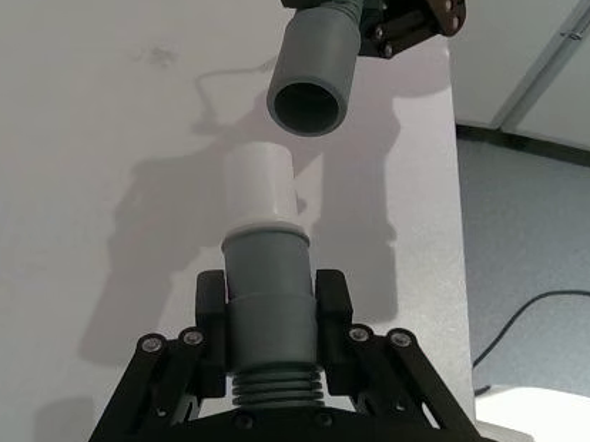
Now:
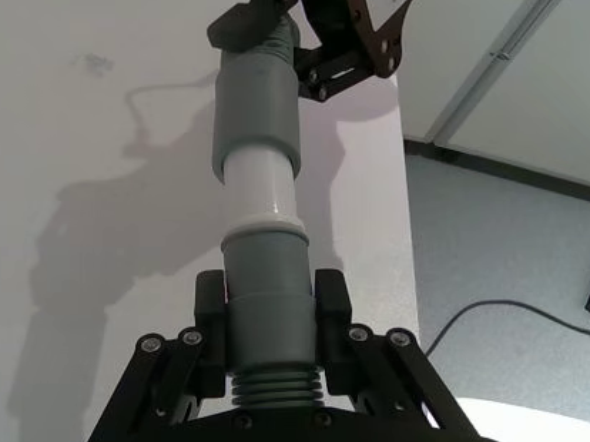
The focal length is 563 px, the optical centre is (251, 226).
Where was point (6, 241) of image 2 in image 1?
[89, 211]
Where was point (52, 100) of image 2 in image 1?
[126, 87]
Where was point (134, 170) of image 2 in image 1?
[200, 149]
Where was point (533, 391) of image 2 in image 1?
out of view
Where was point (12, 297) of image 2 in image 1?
[95, 259]
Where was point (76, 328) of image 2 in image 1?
[150, 287]
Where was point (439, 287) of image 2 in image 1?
[507, 276]
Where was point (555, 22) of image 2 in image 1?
out of view
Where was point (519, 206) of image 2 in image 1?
out of view
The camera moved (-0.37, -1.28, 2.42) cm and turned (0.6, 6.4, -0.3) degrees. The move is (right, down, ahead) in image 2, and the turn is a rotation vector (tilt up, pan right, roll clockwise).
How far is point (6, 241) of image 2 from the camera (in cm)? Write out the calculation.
Same point in image 1: (89, 211)
Lens distortion: small
Corrected for the turn = (89, 211) rotated by (-0.6, -6.4, 0.3) degrees = (18, 215)
Shift in y = 215 - 241 = -26 px
Pixels from centre = 215 - 226 = -11 px
Depth = (focal length * move down - pixels from centre * move ahead) / shift = (563 * (-1.28) - (-11) * 2.42) / (-26) = (-720.64 - (-26.62)) / (-26) = -694.02 / (-26) = 26.7 cm
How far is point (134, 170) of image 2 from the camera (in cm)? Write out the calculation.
Same point in image 1: (200, 149)
Lens distortion: small
Corrected for the turn = (200, 149) rotated by (-0.6, -6.4, 0.3) degrees = (136, 153)
Shift in y = 153 - 170 = -17 px
Pixels from centre = 153 - 226 = -73 px
Depth = (focal length * move down - pixels from centre * move ahead) / shift = (563 * (-1.28) - (-73) * 2.42) / (-17) = (-720.64 - (-176.66)) / (-17) = -543.98 / (-17) = 32.0 cm
